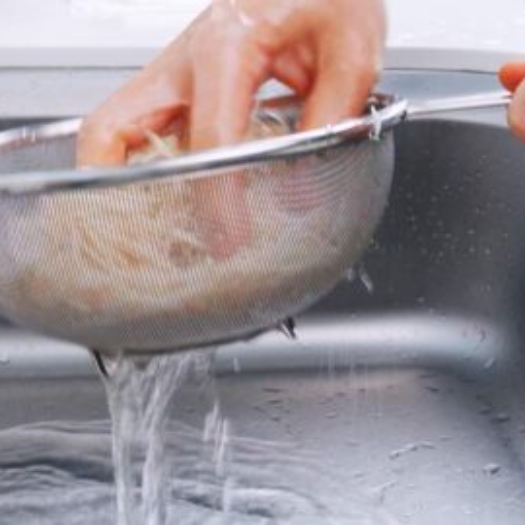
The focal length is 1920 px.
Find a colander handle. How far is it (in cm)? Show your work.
Location: (457, 104)
Edge pixels: (405, 111), (510, 98)
Size in the image = √((510 − 405)² + (111 − 98)²) = 106 px
Real size ≈ 4.4 cm
Distance = focal length × real size ÷ size in the image = 1920 × 4.4 ÷ 106 = 79.7 cm
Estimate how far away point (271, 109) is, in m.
0.861
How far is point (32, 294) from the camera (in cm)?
81.0
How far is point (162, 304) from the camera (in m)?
0.796
